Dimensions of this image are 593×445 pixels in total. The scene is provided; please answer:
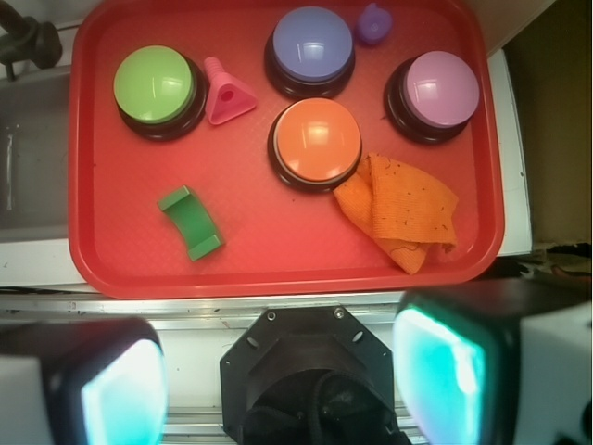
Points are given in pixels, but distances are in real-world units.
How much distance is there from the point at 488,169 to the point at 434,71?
0.105 m

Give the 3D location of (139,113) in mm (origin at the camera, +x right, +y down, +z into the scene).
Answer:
(-123, -98, 259)

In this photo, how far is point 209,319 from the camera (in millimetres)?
283

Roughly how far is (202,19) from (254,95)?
0.104m

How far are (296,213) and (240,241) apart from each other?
59 millimetres

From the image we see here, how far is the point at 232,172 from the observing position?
0.290 m

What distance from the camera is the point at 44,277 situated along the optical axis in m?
0.291

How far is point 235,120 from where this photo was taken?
0.291 meters

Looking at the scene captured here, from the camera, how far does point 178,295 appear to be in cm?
27.2

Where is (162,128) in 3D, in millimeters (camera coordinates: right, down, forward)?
(-108, -90, 274)

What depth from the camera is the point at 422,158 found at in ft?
0.952

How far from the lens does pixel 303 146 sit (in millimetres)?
260

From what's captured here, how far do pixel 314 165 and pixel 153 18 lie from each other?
22.7 cm

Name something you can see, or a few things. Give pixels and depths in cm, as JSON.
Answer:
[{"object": "button", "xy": [155, 90], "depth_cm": 25.8}, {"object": "block", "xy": [189, 222], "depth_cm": 26.7}]

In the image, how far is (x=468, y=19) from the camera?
0.923ft
